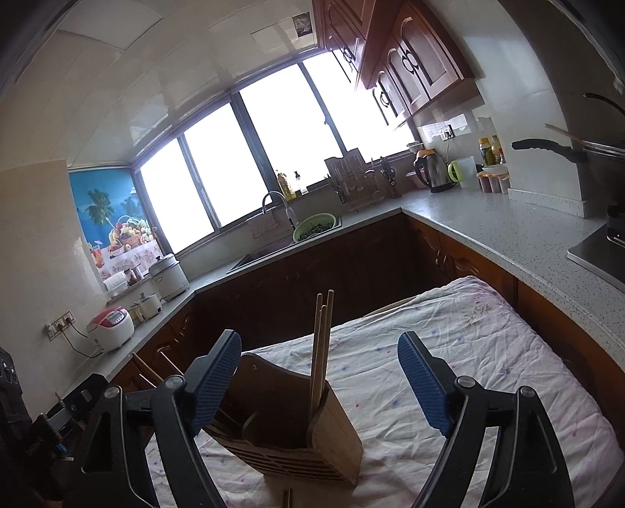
Give the 3D distance separating point (252, 254) and point (124, 288). [m]
Roughly 1.11 metres.
Say the depth of point (209, 331). [m]
About 1.52 metres.
Is point (320, 354) located more distant from the camera compared to point (299, 263)? (yes/no)
no
Compared with point (252, 254), is point (253, 328) closer to the camera? (yes/no)
yes
